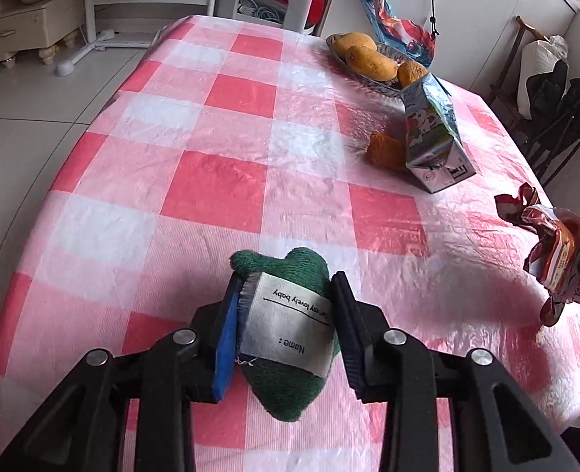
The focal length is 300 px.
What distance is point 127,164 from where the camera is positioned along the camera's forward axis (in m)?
0.159

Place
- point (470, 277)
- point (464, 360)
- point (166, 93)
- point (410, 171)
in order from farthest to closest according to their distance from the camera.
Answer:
point (410, 171) → point (166, 93) → point (470, 277) → point (464, 360)

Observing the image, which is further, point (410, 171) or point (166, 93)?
point (410, 171)

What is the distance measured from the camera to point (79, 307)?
109 mm

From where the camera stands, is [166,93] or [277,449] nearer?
[277,449]

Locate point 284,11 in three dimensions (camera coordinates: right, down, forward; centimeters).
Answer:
(-1.8, -80.1, 85.2)

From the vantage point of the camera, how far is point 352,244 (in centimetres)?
17.1

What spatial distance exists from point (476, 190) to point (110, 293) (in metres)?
0.296

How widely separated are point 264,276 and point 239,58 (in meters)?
0.252

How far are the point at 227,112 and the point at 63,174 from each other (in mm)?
128

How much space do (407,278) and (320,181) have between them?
0.273 feet

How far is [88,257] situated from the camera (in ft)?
0.403

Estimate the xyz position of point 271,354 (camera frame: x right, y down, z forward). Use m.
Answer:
(-0.006, 0.040, 0.094)

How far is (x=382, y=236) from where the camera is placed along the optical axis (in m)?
0.181

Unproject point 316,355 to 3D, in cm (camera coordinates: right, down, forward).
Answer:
(0.9, 4.2, 9.9)

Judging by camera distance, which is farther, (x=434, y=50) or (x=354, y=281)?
(x=434, y=50)

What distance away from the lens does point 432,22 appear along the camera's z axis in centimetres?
86.6

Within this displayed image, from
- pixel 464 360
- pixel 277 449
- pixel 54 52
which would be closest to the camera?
pixel 464 360

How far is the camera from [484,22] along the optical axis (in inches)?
32.91

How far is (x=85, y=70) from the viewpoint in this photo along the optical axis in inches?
33.68

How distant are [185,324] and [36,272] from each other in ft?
0.272

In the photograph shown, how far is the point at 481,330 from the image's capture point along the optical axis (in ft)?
0.519

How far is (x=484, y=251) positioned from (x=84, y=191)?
0.916ft
